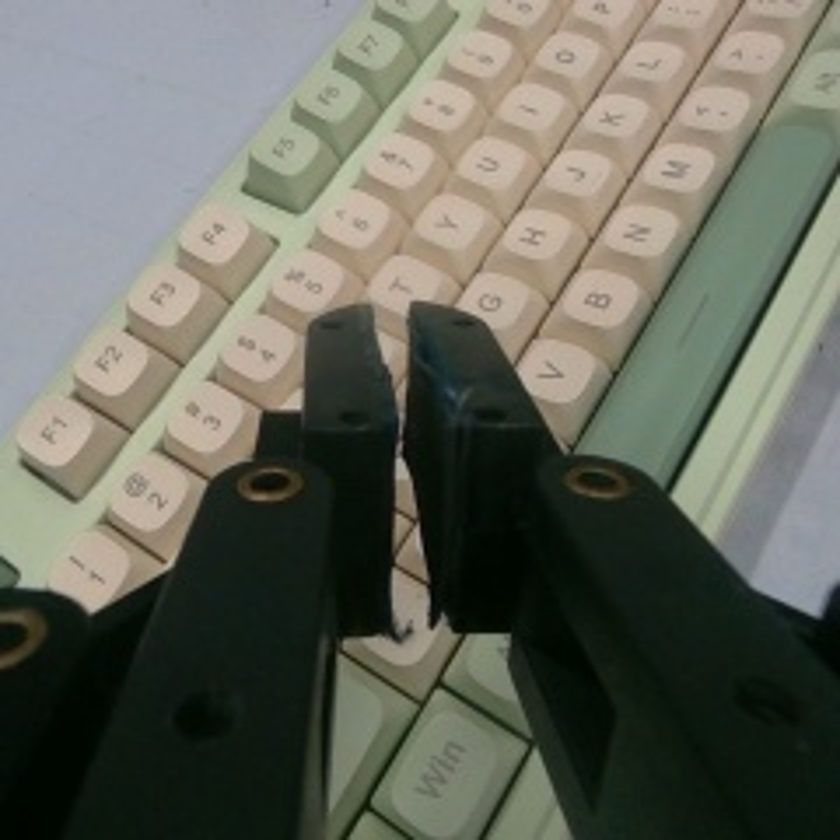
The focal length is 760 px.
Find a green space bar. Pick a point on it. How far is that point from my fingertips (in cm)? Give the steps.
Where the fingertips would meet: pixel (384, 387), depth ≈ 10.8 cm
Green space bar: pixel (642, 432), depth ≈ 14.1 cm
Forward = object depth − fingertip depth = 14.1 − 10.8 = 3.3 cm
Right of the fingertips ≈ 4.9 cm
Down from the fingertips ≈ 0.7 cm
Total distance = √(forward² + right² + down²) = √(3.3² + 4.9² + 0.7²) = 5.9 cm
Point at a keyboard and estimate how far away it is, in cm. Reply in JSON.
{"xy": [593, 169], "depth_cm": 16.8}
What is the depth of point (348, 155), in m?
0.19
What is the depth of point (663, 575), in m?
0.07
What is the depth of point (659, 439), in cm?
14.0
